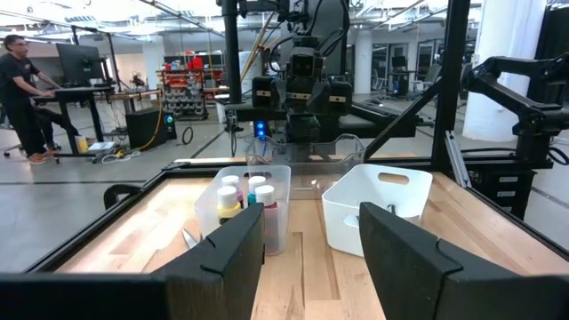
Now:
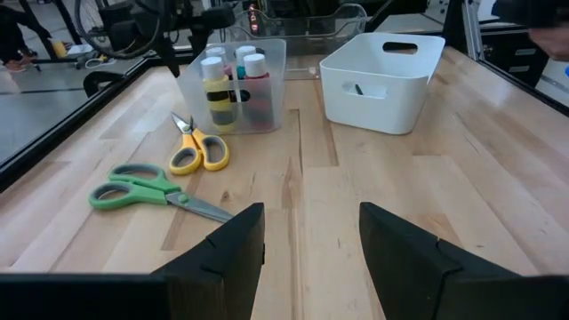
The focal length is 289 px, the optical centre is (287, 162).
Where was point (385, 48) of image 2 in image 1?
[380, 177]
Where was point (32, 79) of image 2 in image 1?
[49, 171]
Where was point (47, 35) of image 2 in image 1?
[75, 133]
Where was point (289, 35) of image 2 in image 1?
[294, 160]
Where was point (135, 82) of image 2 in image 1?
[150, 193]
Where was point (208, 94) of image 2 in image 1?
[221, 219]
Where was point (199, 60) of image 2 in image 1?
[216, 188]
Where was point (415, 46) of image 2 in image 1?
[407, 178]
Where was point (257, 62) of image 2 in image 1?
[267, 194]
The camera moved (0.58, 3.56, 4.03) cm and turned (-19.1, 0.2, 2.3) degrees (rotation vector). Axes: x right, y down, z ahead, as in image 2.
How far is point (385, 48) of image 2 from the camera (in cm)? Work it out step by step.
In image 1: (380, 177)
Lens distortion: small
Without the rotation = (380, 177) rotated by (19.1, -0.2, -2.3) degrees = (381, 75)
Parallax in y = 75 - 48 = 27 px
Pixels from centre = 75 - 162 = -87 px
Depth = (focal length × move down - pixels from centre × move ahead) / parallax = (289 × 3.56 - (-87) × 4.03) / 27 = (1028.84 - (-350.61)) / 27 = 1379.45 / 27 = 51.1 cm
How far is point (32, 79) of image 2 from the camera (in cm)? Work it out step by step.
In image 1: (49, 171)
Lens distortion: small
Without the rotation = (49, 171) rotated by (19.1, -0.2, -2.3) degrees = (36, 82)
Parallax in x = 36 - 32 = 4 px, too small to triangulate
Depth ≈ 337.9 cm
